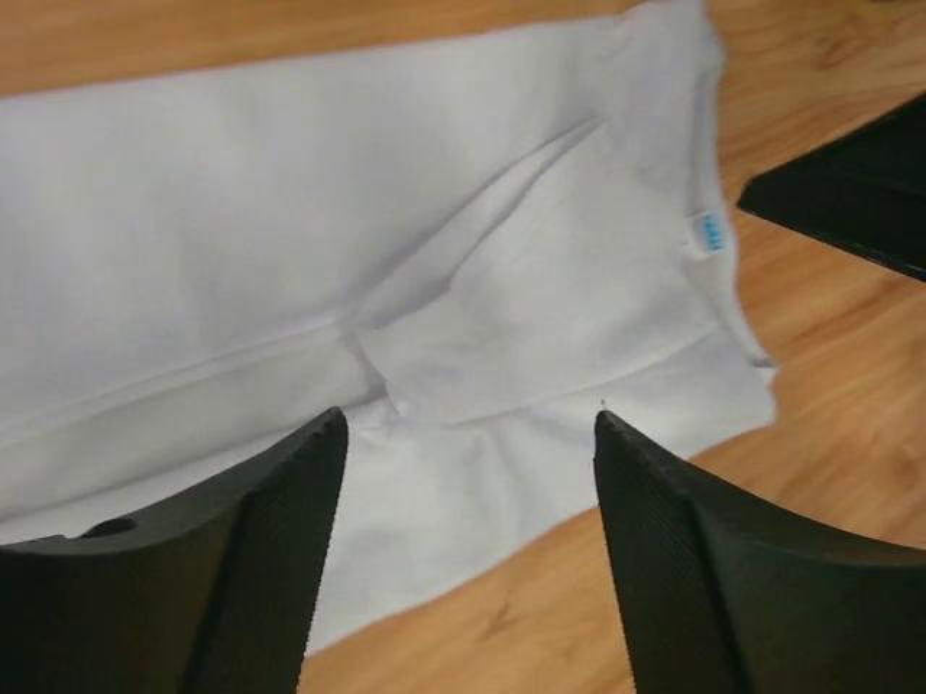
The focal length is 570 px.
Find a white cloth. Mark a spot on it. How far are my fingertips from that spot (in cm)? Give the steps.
Where the fingertips would meet: pixel (468, 428), depth ≈ 14.9 cm
White cloth: pixel (439, 237), depth ≈ 25.7 cm
Ahead = object depth - fingertip depth = 25.7 - 14.9 = 10.8 cm
Right of the fingertips ≈ -1.4 cm
Down from the fingertips ≈ -7.2 cm
Total distance = √(ahead² + right² + down²) = √(10.8² + (-1.4)² + (-7.2)²) = 13.1 cm
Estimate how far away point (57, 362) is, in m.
0.20
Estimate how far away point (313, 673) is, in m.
0.25
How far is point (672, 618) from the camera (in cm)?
9.0
